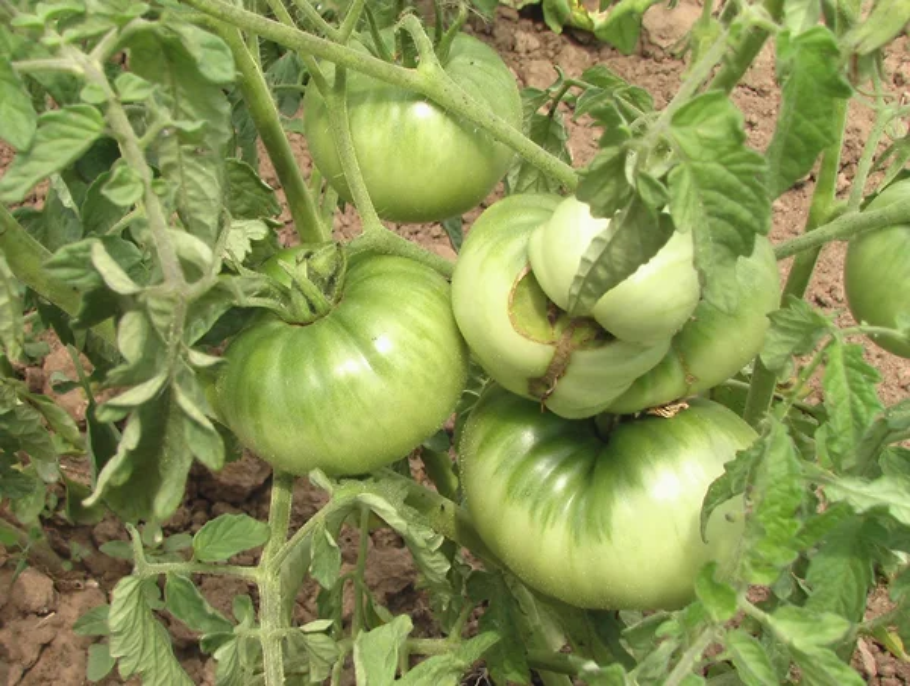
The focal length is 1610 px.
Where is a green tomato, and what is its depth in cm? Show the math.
Location: (601, 500)
Opposite edges: (464, 478), (740, 521)
Size in the image = √((740 - 464)² + (521 - 478)²) = 279 px
Real size ≈ 10.2 cm
Distance = focal length × real size / size in the image = 1610 × 10.2 / 279 = 58.9 cm
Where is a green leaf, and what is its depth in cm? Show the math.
Location: (718, 191)
Opposite edges: (707, 93), (730, 311)
Size in the image = √((730 - 707)² + (311 - 93)²) = 219 px
Real size ≈ 6.1 cm
Distance = focal length × real size / size in the image = 1610 × 6.1 / 219 = 44.8 cm
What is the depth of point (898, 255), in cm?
57.9
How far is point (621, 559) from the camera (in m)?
0.572
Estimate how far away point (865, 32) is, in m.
0.490
